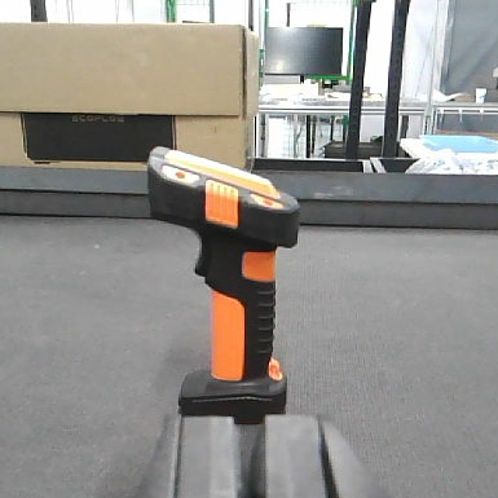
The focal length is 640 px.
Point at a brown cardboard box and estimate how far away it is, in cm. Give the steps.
Pixel: (71, 96)
Opposite edges: (98, 167), (99, 25)
Size in pixels = √((99 - 98)² + (167 - 25)²) = 142 px
True size ≈ 21.8 cm
Depth = focal length · true size / size in pixels = 640 · 21.8 / 142 = 98.3 cm
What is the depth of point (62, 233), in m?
0.962
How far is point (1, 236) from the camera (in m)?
0.956
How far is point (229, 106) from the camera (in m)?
1.015
